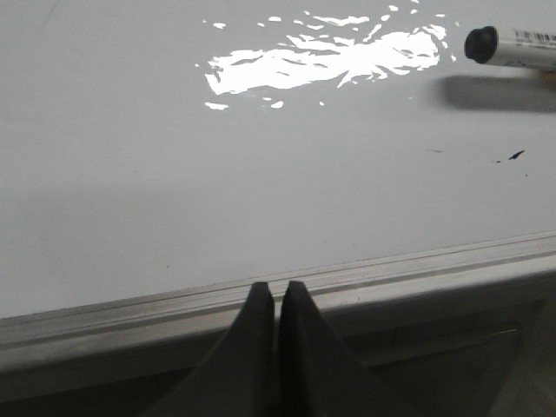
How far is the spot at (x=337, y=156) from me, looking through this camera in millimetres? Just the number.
202

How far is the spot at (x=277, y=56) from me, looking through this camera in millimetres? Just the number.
210

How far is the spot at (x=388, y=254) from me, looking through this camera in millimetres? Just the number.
192

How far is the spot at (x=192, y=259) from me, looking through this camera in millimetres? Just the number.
182

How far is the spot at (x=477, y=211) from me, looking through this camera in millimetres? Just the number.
205

